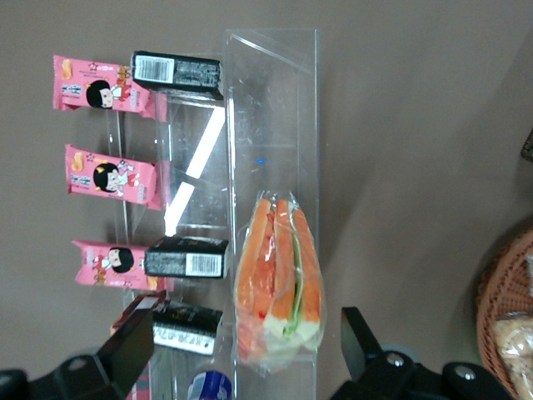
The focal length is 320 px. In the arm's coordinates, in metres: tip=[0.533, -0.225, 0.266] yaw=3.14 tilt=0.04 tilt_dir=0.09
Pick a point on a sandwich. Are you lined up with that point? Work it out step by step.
Sandwich: pixel (280, 279)
Spot straight below the gripper: (256, 282)
Offset right in the picture ≈ 0.014 m
Offset up in the picture ≈ 0.002 m
Picture right, in the arm's axes = (cos(yaw), sin(yaw)) = (cos(3.14), sin(3.14)) = (-1.000, 0.002)
Picture up, in the arm's axes = (-sin(yaw), cos(yaw)) = (-0.002, -1.000)
Move = offset right × picture right + offset up × picture up = 0.014 × (-1.000, 0.002) + 0.002 × (-0.002, -1.000) = (-0.014, -0.002) m
Goal = tip + move = (0.533, -0.225) + (-0.014, -0.002) = (0.519, -0.227) m
Distance to move = √((-0.014)² + (-0.002)²) = 0.014 m
Lined up (within 0.02 m)? 0.014 < 0.02, so yes
